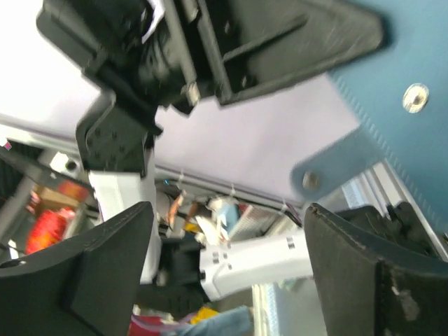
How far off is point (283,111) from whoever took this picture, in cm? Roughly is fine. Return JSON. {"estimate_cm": 63}
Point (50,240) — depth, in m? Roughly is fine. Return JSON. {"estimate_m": 3.51}
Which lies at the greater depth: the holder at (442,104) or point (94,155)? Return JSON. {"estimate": "point (94,155)"}
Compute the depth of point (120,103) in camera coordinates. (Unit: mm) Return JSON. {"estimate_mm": 252}
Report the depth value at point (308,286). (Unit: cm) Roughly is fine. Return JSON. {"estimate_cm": 67}
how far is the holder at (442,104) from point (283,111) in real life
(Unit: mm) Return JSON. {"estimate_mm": 539}
